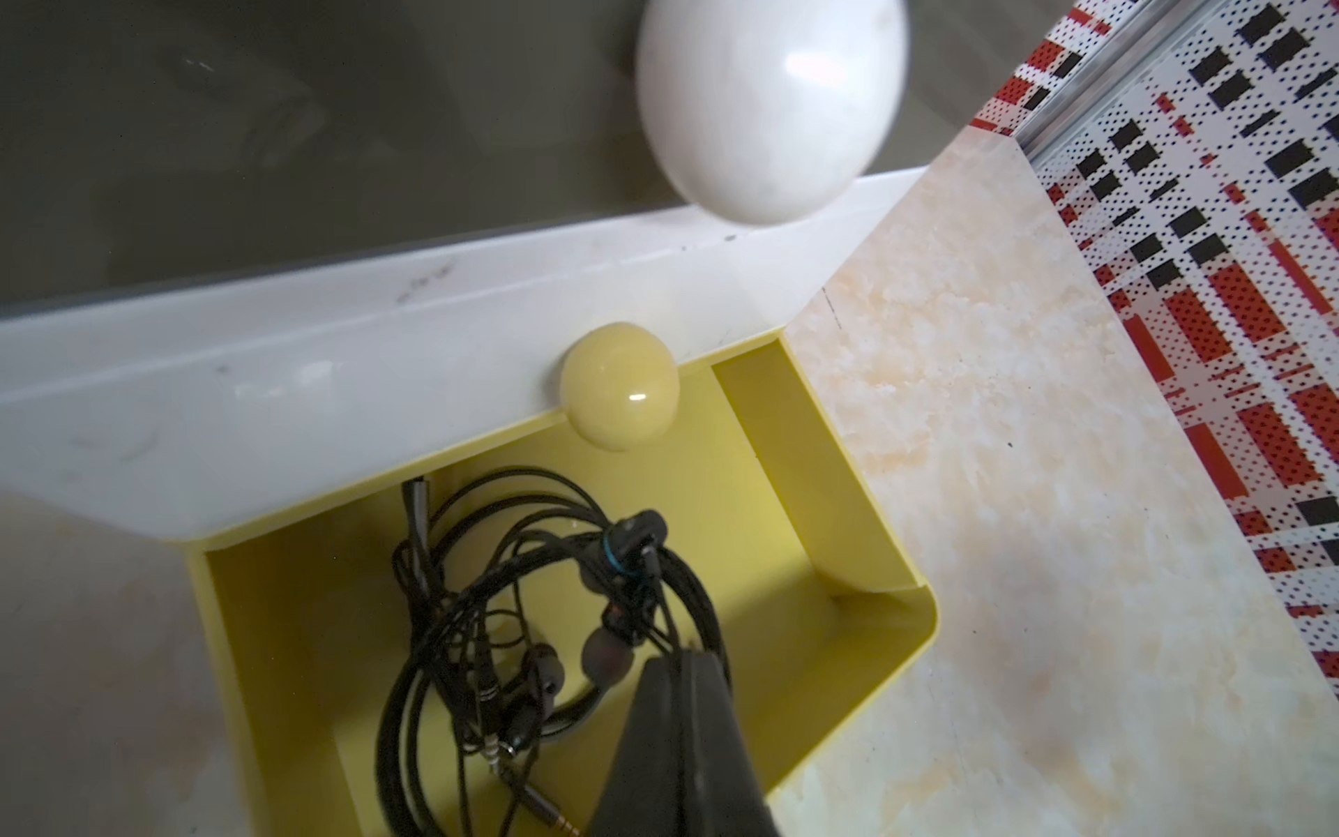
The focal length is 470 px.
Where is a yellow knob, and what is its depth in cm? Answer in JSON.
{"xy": [621, 373], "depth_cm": 10.3}
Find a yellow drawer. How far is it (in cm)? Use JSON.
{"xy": [750, 480], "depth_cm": 23.3}
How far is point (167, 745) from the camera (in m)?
0.14
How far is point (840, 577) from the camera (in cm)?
21.3
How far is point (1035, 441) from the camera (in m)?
0.34
